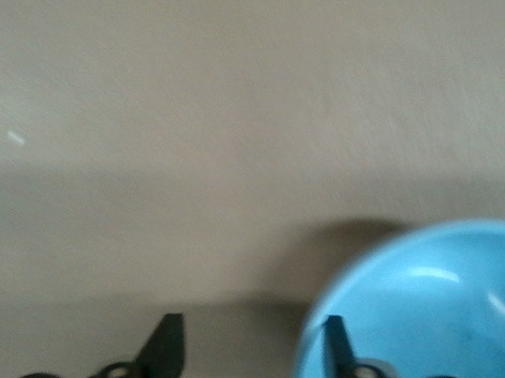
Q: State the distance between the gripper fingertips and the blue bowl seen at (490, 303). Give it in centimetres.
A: The blue bowl seen at (490, 303) sits 11.4 cm from the gripper's fingertips.
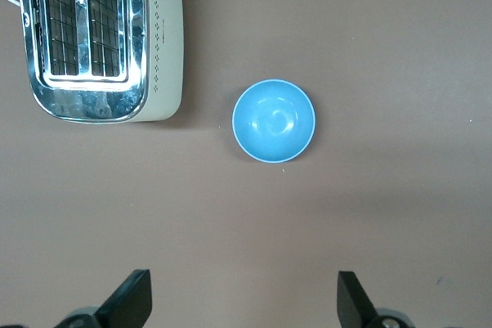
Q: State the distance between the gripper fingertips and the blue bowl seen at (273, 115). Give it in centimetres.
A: The blue bowl seen at (273, 115) sits 43.2 cm from the gripper's fingertips.
